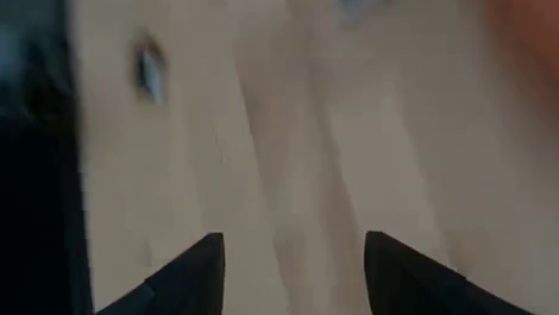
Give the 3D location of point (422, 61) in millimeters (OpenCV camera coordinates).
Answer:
(82, -55, 232)

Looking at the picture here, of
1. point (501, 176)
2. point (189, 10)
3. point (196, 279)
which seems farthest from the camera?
point (189, 10)

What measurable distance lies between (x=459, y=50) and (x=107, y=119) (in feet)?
0.835

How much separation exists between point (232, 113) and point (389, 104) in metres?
0.102

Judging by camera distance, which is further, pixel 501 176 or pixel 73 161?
pixel 73 161

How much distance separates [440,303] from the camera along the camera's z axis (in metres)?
0.066

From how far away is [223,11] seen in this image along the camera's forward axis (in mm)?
290

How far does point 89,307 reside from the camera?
0.890 feet

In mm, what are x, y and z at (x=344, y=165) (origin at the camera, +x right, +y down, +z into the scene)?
(38, 5, 233)

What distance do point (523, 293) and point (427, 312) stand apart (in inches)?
6.04

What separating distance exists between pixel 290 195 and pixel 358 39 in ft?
0.346

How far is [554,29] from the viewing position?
0.212 m

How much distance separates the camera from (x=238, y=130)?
262 millimetres

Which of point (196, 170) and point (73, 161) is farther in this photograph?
point (73, 161)

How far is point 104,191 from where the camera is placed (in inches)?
11.45

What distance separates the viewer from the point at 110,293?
0.880 ft

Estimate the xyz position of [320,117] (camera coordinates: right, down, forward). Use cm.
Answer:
(2.5, -2.5, 24.5)

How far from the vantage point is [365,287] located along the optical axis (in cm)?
21.3

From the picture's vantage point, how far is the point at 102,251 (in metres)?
0.279

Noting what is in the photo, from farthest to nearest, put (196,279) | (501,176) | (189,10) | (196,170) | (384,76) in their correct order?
(189,10) > (196,170) > (384,76) > (501,176) > (196,279)

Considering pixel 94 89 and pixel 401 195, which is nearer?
pixel 401 195

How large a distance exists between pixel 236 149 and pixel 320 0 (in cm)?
11.3

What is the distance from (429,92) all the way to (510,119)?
4.2 cm
